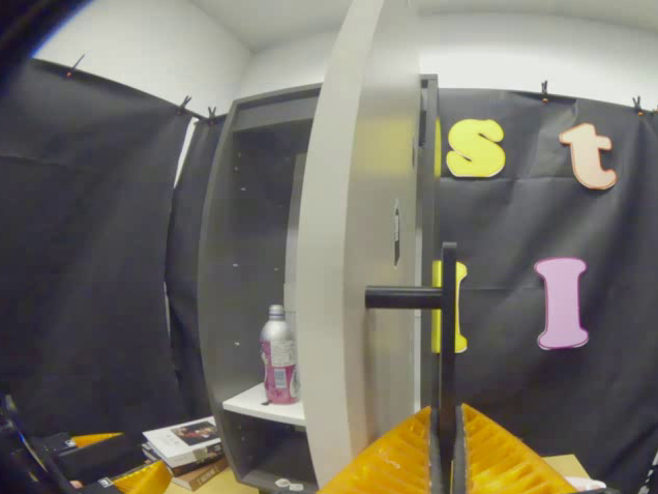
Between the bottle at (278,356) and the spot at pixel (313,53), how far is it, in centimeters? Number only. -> 160.1
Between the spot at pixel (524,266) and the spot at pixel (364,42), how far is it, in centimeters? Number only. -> 89.6
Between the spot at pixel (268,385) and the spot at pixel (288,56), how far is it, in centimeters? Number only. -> 173.1
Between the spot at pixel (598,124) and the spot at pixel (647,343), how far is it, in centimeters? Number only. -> 84.8
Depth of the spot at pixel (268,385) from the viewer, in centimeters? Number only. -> 49.4
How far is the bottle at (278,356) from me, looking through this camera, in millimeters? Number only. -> 495
